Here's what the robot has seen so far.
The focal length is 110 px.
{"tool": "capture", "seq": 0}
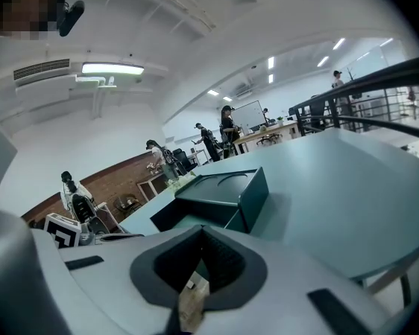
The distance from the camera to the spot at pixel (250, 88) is 5.02 m.
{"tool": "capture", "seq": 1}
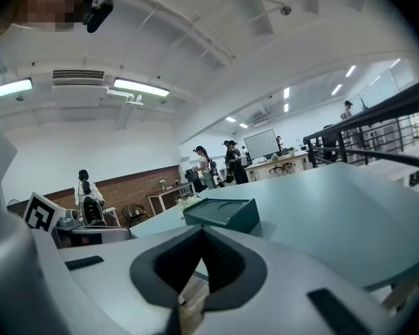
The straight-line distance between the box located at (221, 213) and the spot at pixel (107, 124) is 3.61 m.
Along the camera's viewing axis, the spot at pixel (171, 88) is 2.49 m out.
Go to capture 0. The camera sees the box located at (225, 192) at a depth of 0.25 m.
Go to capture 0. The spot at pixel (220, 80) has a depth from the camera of 2.19 m.
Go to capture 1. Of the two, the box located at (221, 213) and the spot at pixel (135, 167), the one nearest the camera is the box located at (221, 213).
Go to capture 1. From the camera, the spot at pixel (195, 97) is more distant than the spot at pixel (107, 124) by 0.88 m.
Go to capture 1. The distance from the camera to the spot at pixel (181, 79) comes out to 2.48 m.
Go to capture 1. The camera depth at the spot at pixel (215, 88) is 2.73 m.
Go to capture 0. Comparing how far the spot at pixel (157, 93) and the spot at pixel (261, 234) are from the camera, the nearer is the spot at pixel (261, 234).
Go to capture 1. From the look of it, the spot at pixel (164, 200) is 3.14 m from the camera.
